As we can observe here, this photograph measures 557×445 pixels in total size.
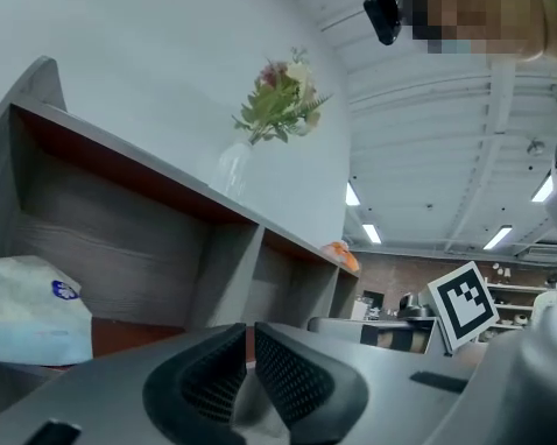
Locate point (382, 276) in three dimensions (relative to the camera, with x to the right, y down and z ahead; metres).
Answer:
(2.646, 1.318, 4.047)

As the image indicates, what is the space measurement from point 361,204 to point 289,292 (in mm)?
3269

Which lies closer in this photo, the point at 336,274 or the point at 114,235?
the point at 114,235

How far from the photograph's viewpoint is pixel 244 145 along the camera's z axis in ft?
0.914

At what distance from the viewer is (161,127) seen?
250mm

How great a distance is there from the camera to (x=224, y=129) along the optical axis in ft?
1.156

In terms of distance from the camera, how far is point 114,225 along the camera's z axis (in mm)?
191

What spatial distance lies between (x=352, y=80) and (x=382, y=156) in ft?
3.564

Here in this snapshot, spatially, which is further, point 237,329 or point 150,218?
point 150,218

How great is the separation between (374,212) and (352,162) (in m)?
1.470

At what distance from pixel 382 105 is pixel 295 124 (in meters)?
1.873

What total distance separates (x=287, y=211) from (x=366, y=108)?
1.840 meters

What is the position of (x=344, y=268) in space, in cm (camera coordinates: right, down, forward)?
(19.5, 13.3, 49.7)

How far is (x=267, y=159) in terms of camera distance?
1.476 feet

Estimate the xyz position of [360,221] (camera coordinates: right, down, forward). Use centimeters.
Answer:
(178.2, -2.5, 370.4)

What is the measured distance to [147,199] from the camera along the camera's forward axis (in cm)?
22.9

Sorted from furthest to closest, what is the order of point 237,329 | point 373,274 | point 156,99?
point 373,274 > point 156,99 > point 237,329

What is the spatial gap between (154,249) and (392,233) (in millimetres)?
4749

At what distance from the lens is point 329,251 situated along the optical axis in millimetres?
551

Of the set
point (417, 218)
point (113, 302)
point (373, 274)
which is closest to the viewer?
point (113, 302)

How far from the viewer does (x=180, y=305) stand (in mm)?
264

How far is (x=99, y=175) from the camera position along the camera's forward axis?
16.9 cm
